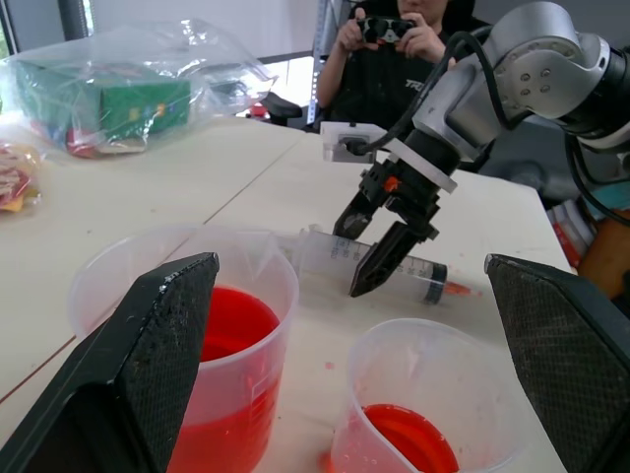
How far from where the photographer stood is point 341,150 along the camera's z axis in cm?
34.4

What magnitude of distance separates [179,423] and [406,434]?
17.3 centimetres

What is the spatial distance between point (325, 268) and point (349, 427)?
176 mm

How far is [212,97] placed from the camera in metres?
0.644

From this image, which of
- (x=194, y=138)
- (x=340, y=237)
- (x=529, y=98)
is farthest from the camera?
(x=194, y=138)

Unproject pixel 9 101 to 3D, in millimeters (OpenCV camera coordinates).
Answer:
(-397, -180, 496)

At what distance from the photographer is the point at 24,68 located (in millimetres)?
463

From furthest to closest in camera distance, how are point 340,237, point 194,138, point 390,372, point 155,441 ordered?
point 194,138, point 340,237, point 390,372, point 155,441

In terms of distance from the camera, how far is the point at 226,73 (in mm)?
634

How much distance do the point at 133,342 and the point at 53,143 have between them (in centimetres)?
52.7

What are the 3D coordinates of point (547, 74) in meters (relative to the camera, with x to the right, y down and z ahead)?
(0.153, -0.109, 0.252)

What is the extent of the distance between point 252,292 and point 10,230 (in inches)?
10.66

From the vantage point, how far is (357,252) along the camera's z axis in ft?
1.076

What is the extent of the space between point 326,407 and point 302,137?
0.509m

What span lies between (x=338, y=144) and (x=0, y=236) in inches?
11.89

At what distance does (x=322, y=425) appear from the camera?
0.235 m

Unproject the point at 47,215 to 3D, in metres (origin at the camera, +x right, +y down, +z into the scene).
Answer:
(-0.256, -0.024, 0.367)

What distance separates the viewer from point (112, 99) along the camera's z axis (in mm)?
468

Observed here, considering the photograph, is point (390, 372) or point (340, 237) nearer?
point (390, 372)

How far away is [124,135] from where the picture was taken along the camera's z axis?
495 millimetres

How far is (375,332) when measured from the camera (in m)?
0.186

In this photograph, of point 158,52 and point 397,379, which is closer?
point 397,379

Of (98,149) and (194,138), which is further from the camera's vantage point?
(194,138)
